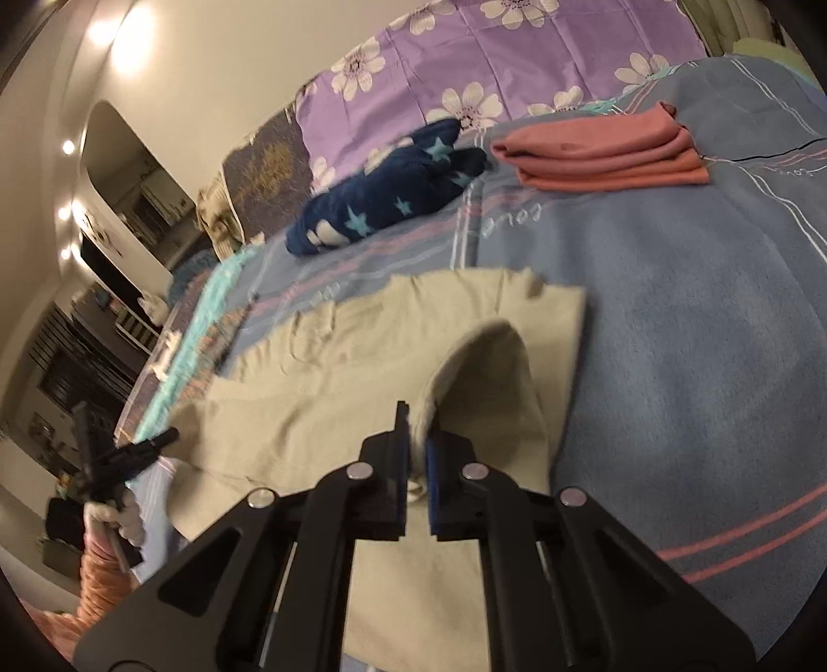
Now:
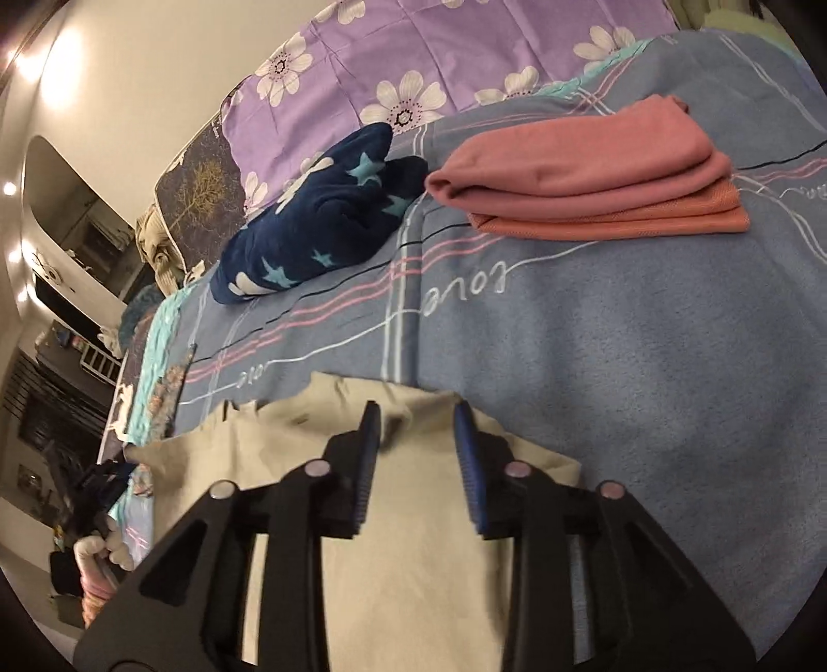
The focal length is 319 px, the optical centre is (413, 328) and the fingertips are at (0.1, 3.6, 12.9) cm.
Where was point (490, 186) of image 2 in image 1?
[532, 152]
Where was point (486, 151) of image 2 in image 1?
[530, 133]
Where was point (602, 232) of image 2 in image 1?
[605, 184]
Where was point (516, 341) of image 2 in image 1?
[546, 246]
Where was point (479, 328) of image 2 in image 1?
[521, 240]
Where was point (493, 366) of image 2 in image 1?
[530, 260]
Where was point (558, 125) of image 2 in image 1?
[581, 121]
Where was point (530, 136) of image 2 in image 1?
[561, 127]
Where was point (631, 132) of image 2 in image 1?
[629, 124]
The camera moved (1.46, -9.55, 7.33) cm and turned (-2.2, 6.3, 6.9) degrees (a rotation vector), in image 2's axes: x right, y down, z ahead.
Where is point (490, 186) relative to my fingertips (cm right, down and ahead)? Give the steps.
Same point in image 1: (532, 152)
Lens distortion: too large to triangulate
Depth ≈ 17.3 cm
Right of the camera ≈ 4.6 cm
Down from the camera ≈ -8.5 cm
Offset = (right, down, depth) − fingertips = (4.6, -8.5, 17.3) − (0.1, 3.6, 12.9) = (4.5, -12.1, 4.4) cm
Would the fingertips close on that exact spot? no
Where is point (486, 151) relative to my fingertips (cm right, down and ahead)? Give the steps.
Same point in image 1: (530, 133)
Lens distortion: too large to triangulate
Depth ≈ 18.4 cm
Right of the camera ≈ 4.8 cm
Down from the camera ≈ -11.8 cm
Offset = (right, down, depth) − fingertips = (4.8, -11.8, 18.4) − (0.1, 3.6, 12.9) = (4.7, -15.4, 5.5) cm
Would the fingertips close on that exact spot? no
